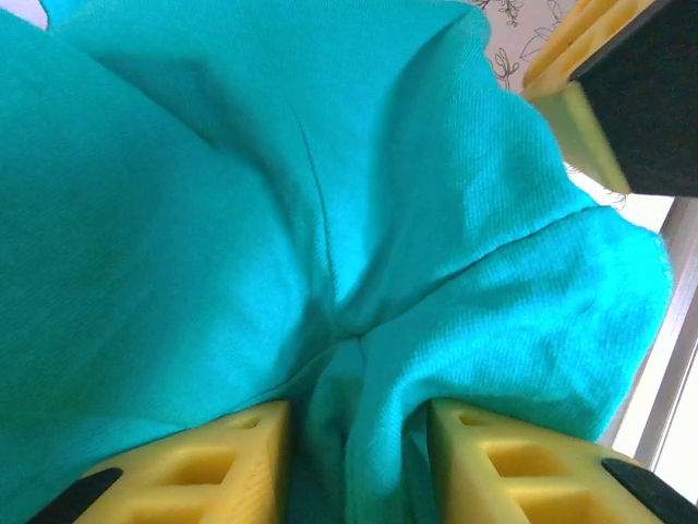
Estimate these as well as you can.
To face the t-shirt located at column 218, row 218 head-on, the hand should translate 2.8 cm left and 4.3 cm up.
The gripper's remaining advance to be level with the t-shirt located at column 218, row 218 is 0.9 cm.
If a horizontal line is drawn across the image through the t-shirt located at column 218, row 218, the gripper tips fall below it.
